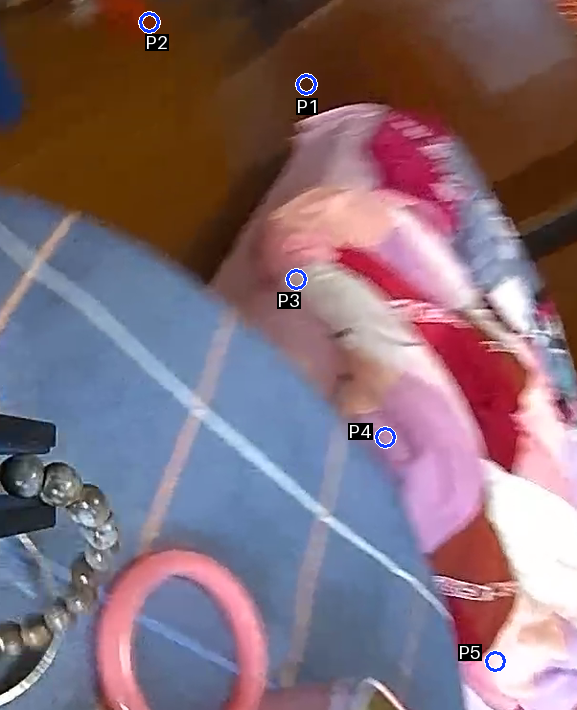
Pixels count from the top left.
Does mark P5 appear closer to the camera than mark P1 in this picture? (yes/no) yes
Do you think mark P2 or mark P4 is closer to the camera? mark P4
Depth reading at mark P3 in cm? 80.5 cm
